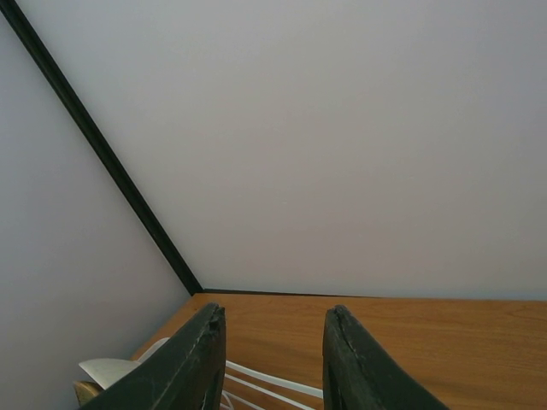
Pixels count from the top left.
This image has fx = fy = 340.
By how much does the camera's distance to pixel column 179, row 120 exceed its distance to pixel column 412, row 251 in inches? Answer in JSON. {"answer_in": 5.4}
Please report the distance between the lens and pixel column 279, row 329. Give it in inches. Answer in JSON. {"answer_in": 23.1}
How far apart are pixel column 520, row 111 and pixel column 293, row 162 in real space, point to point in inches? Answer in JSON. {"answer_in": 11.2}
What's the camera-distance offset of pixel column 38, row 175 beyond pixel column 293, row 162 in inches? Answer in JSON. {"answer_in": 8.4}
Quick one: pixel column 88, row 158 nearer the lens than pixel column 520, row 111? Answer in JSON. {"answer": false}
